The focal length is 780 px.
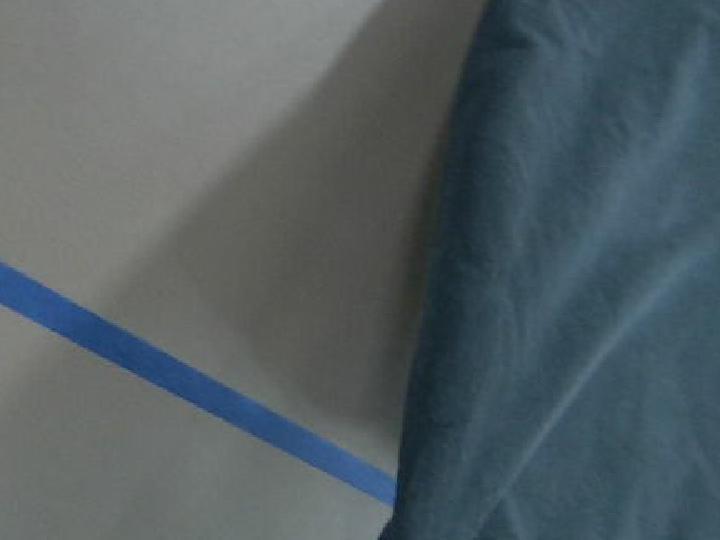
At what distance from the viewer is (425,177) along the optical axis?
0.902 ft

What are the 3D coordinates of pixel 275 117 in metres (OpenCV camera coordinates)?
(-0.027, -0.049, 0.244)

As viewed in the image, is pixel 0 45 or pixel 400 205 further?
pixel 400 205

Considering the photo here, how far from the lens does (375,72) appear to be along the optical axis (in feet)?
0.84

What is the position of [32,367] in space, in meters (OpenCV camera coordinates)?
(-0.097, 0.029, 0.229)

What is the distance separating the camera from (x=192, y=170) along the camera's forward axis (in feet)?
0.78

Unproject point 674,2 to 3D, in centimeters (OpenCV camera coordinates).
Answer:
(11.0, -9.4, 27.0)

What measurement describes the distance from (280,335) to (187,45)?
0.333 ft

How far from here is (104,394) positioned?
242 mm

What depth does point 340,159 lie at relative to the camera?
258mm

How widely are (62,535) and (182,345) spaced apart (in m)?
0.07

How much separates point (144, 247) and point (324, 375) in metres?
0.08

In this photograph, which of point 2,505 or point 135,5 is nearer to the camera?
point 135,5

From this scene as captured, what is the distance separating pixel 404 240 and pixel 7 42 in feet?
0.47

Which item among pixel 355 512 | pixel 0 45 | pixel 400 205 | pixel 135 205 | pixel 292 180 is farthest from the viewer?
pixel 355 512

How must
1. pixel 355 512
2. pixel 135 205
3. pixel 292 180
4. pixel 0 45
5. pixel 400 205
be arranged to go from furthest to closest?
pixel 355 512 → pixel 400 205 → pixel 292 180 → pixel 135 205 → pixel 0 45

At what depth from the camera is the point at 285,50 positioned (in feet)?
0.79

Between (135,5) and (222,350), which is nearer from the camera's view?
(135,5)

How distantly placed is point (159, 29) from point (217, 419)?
0.421ft

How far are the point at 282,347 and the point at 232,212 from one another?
5.3cm

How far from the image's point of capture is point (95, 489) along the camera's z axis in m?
0.25

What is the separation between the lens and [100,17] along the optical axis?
0.21 m

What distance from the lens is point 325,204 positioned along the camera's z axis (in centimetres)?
26.1
